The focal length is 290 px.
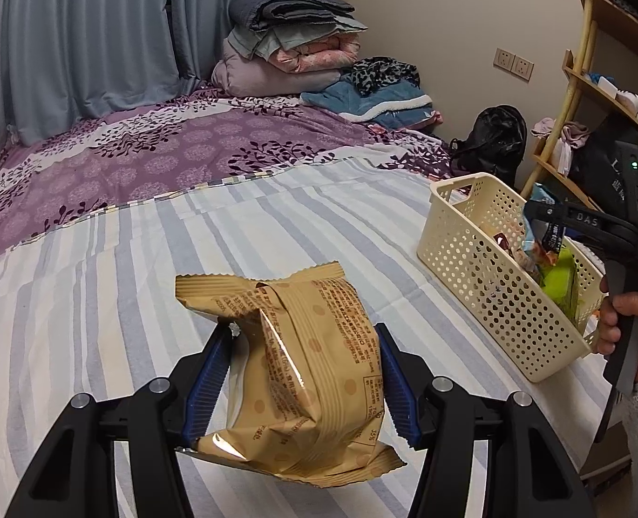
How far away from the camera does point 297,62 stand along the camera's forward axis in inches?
41.39

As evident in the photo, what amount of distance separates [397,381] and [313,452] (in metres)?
0.03

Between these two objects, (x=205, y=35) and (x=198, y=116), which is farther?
(x=205, y=35)

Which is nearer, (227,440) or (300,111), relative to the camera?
(227,440)

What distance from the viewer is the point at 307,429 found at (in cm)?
6.9

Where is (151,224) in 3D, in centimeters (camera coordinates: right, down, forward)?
(-30.6, -6.4, 45.7)

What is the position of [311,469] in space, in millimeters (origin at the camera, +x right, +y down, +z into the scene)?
(-1, 67, 73)

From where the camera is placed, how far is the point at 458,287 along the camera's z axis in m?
0.33

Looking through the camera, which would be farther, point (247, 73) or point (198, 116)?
point (247, 73)

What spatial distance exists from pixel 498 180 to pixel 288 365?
1.529 ft

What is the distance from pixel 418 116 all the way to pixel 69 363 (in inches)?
53.99

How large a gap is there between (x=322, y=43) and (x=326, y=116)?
1.344ft

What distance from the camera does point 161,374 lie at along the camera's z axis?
22.4 cm

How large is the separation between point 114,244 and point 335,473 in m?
0.50

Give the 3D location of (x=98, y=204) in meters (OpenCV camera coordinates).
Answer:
(-0.493, -0.123, 0.496)

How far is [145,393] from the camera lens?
0.06m

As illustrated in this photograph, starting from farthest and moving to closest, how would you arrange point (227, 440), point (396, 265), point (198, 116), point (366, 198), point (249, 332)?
point (198, 116)
point (366, 198)
point (396, 265)
point (249, 332)
point (227, 440)

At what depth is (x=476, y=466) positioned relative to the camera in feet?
0.61

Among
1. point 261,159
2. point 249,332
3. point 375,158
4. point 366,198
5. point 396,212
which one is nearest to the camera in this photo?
point 249,332

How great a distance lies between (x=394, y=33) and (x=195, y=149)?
1.18 metres

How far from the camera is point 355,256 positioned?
0.38 m

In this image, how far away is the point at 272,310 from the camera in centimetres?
9.1

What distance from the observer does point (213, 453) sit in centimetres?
6.2
